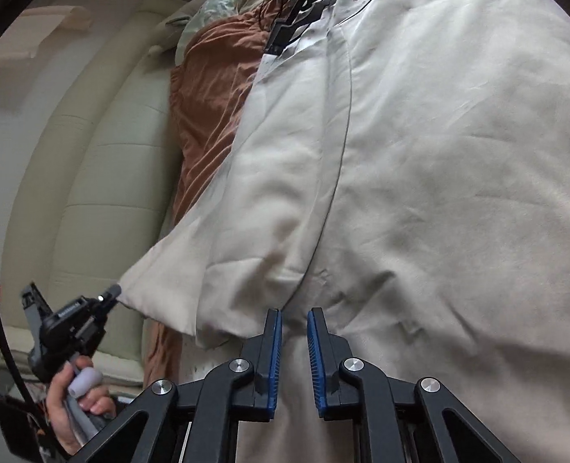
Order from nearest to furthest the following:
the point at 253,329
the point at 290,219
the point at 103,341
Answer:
the point at 253,329
the point at 290,219
the point at 103,341

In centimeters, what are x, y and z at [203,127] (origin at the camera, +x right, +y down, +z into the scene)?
(-18.0, -23.4, 51.6)

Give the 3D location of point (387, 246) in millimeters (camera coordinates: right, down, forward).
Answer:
(44, 6, 104)

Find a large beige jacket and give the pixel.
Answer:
(451, 175)

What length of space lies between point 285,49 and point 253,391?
0.386 m

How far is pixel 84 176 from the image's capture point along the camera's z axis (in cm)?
59.8

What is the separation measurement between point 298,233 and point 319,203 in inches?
0.84

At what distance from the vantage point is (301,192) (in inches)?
6.04

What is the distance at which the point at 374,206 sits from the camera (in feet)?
0.389

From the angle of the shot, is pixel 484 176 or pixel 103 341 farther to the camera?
pixel 103 341

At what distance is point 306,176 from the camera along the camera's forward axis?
0.157m

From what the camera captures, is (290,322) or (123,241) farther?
(123,241)

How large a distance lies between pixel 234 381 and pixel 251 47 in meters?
0.556

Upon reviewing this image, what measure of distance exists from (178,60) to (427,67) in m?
0.829

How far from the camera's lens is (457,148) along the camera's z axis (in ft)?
0.256

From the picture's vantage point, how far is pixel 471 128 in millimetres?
72

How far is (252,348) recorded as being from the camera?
0.090 metres

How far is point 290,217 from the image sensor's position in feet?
0.485
